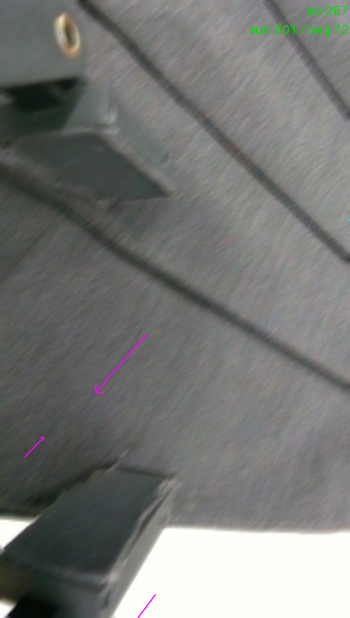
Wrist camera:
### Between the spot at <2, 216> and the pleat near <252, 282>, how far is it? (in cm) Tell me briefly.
The distance is about 7.9 cm.

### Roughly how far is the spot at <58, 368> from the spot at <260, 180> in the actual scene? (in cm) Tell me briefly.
They're about 9.5 cm apart.

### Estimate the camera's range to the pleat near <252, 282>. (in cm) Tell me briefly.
Maybe 12.2 cm.

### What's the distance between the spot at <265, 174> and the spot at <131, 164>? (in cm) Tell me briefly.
Straight line: 7.3 cm.

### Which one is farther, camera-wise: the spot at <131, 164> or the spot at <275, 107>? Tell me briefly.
Probably the spot at <275, 107>.

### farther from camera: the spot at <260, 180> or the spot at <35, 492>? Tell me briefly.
The farther one is the spot at <260, 180>.

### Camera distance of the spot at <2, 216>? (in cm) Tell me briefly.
It's about 8.1 cm away.

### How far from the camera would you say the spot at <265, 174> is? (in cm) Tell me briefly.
About 12.8 cm.

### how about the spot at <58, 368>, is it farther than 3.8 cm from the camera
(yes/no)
Yes.

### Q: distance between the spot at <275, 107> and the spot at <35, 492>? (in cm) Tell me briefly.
My estimate is 14.6 cm.

